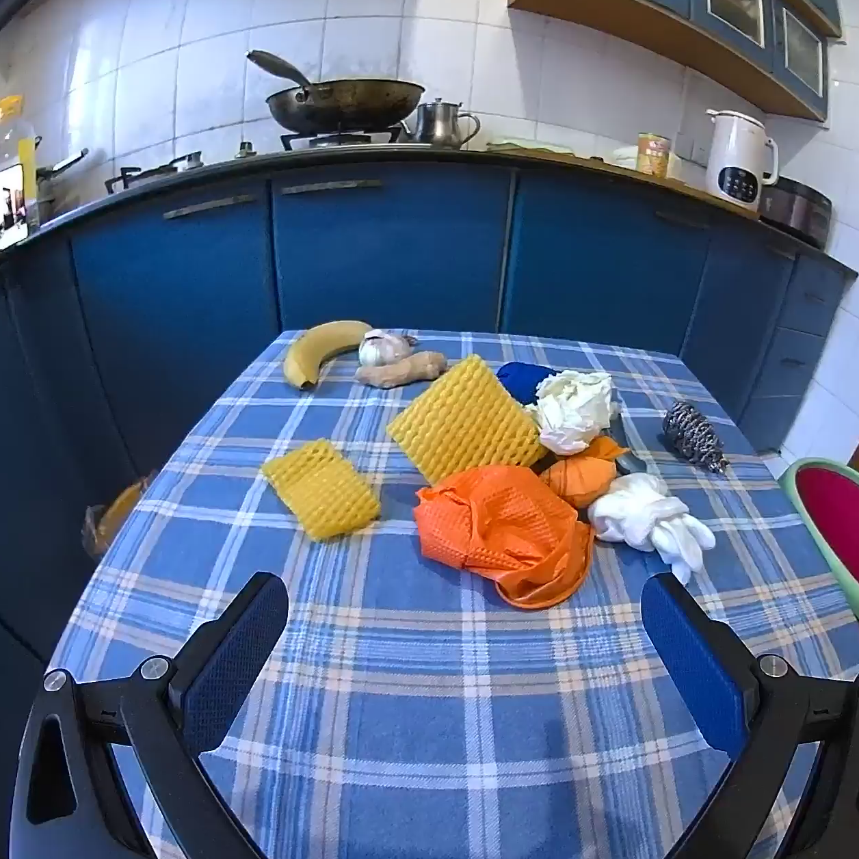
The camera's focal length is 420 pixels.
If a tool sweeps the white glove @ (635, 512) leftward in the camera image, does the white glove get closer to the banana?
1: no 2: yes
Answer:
2: yes
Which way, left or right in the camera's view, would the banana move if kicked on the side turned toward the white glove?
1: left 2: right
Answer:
1: left
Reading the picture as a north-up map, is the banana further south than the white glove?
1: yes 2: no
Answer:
2: no
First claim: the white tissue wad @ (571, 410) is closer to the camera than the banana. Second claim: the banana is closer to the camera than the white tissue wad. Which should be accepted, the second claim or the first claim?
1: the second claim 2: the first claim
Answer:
2: the first claim
